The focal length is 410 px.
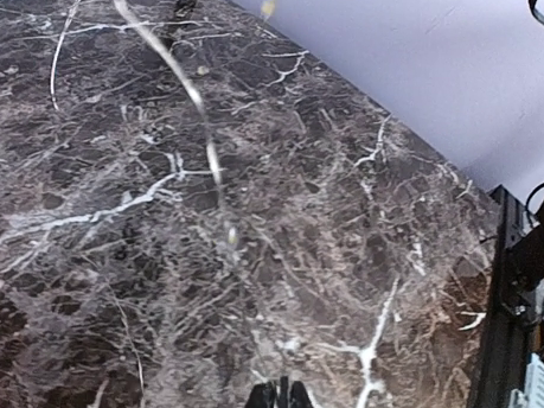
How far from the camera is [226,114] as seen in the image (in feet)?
1.42

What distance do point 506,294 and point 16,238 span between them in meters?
0.50

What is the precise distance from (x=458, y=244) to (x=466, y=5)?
0.38m

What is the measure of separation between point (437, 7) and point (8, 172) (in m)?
0.63

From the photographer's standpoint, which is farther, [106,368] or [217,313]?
[217,313]

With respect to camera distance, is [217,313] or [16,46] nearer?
[217,313]

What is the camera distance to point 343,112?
0.55 meters

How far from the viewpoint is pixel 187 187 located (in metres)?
0.34

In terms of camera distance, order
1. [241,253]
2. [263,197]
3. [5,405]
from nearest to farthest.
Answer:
[5,405], [241,253], [263,197]

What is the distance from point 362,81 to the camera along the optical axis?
2.298 feet

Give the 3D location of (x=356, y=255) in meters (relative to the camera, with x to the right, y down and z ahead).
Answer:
(0.079, 0.049, 0.376)

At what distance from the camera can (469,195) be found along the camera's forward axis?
564 mm

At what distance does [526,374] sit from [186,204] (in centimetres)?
40.0

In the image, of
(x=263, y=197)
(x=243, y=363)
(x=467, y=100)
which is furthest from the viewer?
(x=467, y=100)

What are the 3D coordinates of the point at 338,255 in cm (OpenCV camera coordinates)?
(6.0, 4.7, 36.5)

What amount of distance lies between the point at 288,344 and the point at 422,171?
35.8 centimetres

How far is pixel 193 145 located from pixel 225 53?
20.6 centimetres

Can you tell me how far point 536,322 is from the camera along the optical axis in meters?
0.41

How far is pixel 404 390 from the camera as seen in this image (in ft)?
0.97

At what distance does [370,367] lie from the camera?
11.74 inches

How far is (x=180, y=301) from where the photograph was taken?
0.888 feet

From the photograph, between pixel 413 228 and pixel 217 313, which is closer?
pixel 217 313

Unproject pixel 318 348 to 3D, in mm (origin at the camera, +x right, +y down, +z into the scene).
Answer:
(35, 108, 291)
